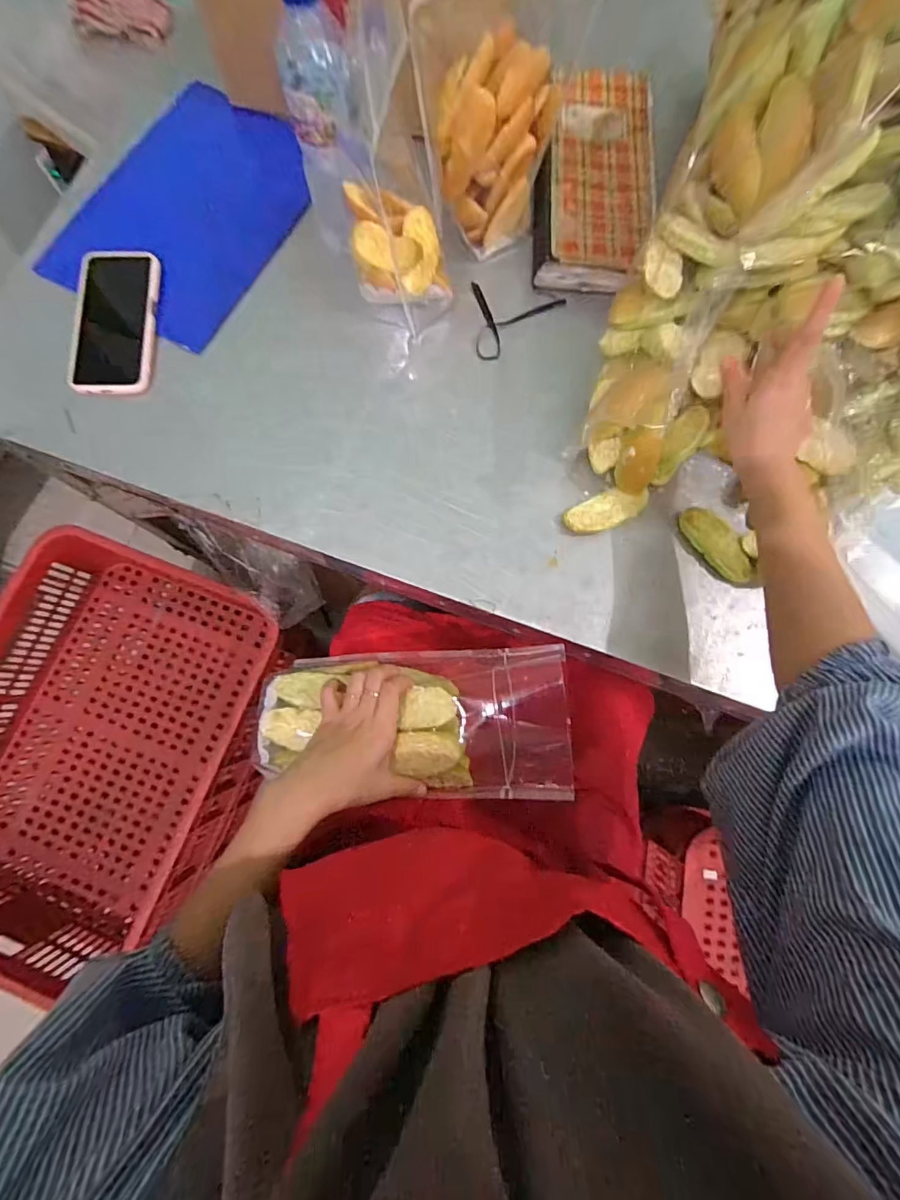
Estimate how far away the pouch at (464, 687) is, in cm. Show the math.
Endpoints: (257, 723), (570, 723)
True size ≈ 30.1 cm
Size in the image = 570 - 257 = 313 px
Focal length ≈ 490 px
Distance = focal length × true size / size in the image = 490 × 30.1 / 313 = 47.1 cm
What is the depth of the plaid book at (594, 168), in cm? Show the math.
Endpoints: (597, 69), (593, 294)
True size ≈ 27.1 cm
Size in the image = √((597 - 593)² + (294 - 69)²) = 225 px
Distance = focal length × true size / size in the image = 490 × 27.1 / 225 = 59.0 cm
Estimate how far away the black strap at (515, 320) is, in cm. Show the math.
Endpoints: (475, 302), (567, 302)
True size ≈ 10.7 cm
Size in the image = 567 - 475 = 92 px
Distance = focal length × true size / size in the image = 490 × 10.7 / 92 = 57.0 cm
